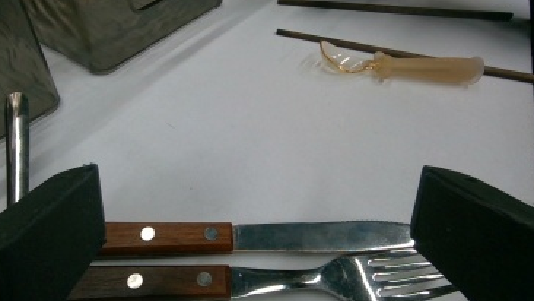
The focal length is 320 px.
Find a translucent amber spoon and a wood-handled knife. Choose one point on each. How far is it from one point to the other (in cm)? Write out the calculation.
Translucent amber spoon: at (401, 66), depth: about 23.8 cm
Wood-handled knife: at (248, 237), depth: about 14.3 cm
Gap in the image plane: about 16.0 cm
Depth gap = 23.8 - 14.3 = 9.5 cm
Distance = sqrt(gap in the image plane^2 + depth gap^2) = sqrt(16.0^2 + 9.5^2) = 18.6 cm
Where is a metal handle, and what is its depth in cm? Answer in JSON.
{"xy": [15, 148], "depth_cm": 14.2}
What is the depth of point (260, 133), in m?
0.194
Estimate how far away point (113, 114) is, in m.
0.192
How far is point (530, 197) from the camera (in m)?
0.180
